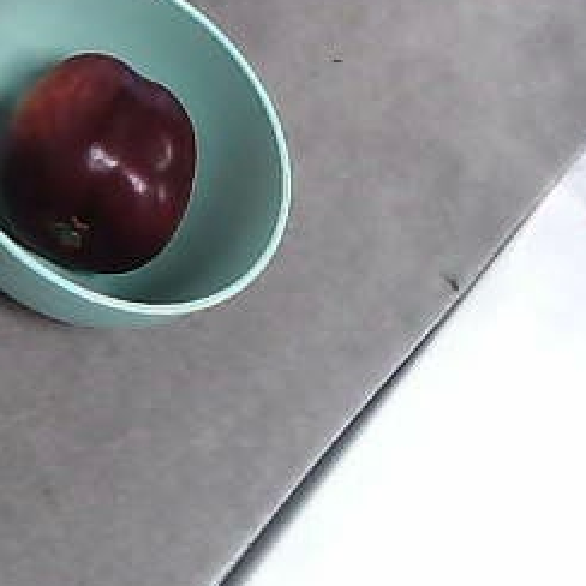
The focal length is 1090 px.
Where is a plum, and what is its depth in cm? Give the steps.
Position in the image: (97, 164)
Endpoints: (12, 111), (182, 220)
Size in pixels = sqrt((182 - 12)**2 + (220 - 111)**2) = 202 px
Actual size ~ 6.3 cm
Depth = focal length * actual size / size in pixels = 1090 * 6.3 / 202 = 34.0 cm
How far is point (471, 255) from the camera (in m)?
0.467
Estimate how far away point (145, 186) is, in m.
0.342
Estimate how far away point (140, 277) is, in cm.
36.9
